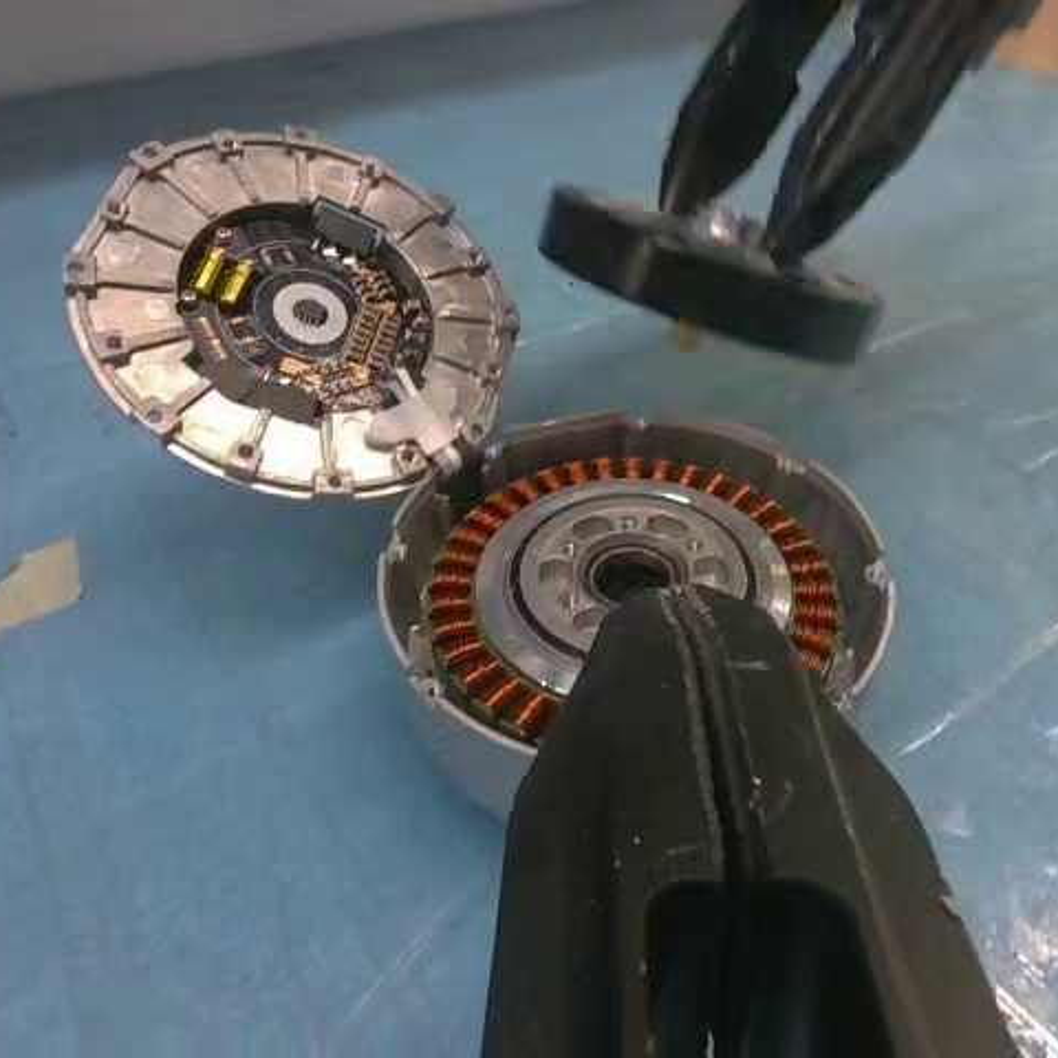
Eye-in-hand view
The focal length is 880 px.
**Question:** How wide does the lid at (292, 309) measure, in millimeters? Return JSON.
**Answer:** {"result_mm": 90}

